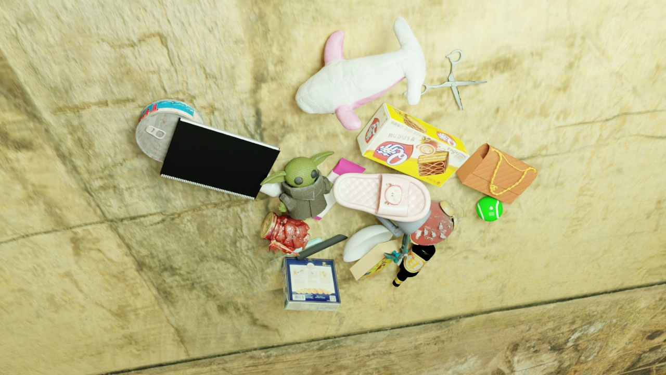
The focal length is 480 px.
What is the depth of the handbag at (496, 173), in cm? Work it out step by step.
Edges: (466, 160), (525, 189)
True span ≈ 15.9 cm
Apparent span = sqrt((525 - 466)^2 + (189 - 160)^2) = 66 px
Distance = focal length * true span / apparent span = 480 * 15.9 / 66 = 115.6 cm
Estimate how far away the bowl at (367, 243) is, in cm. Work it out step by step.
Edges: (343, 260), (389, 231)
True span ≈ 14.3 cm
Apparent span = sqrt((389 - 343)^2 + (260 - 231)^2) = 54 px
Distance = focal length * true span / apparent span = 480 * 14.3 / 54 = 127.1 cm
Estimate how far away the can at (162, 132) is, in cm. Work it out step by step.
Edges: (140, 149), (189, 105)
True span ≈ 13.1 cm
Apparent span = sqrt((189 - 140)^2 + (149 - 105)^2) = 66 px
Distance = focal length * true span / apparent span = 480 * 13.1 / 66 = 95.3 cm
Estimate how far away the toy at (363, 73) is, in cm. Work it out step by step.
Edges: (295, 94), (421, 94)
True span ≈ 23.5 cm
Apparent span = 421 - 295 = 126 px
Distance = focal length * true span / apparent span = 480 * 23.5 / 126 = 89.5 cm
